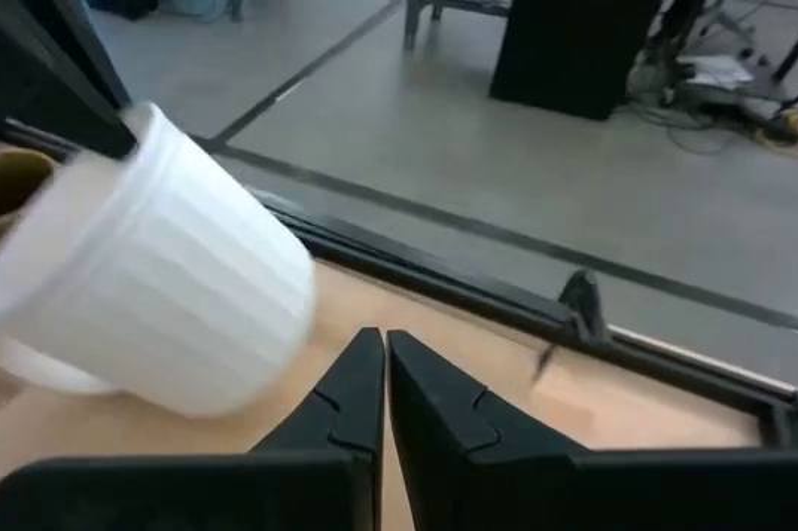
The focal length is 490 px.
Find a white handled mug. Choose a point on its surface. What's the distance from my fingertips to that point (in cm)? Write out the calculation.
Where the fingertips would meet: pixel (396, 350), depth: about 10.9 cm
White handled mug: pixel (148, 281), depth: about 14.3 cm
Ahead = object depth - fingertip depth = 14.3 - 10.9 = 3.4 cm
Right of the fingertips: about -7.0 cm
Down from the fingertips: about -1.4 cm
Total distance = sqrt(ahead^2 + right^2 + down^2) = sqrt(3.4^2 + (-7.0)^2 + (-1.4)^2) = 7.9 cm
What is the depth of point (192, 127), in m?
2.33
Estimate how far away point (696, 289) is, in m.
1.67
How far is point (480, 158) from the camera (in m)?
2.19
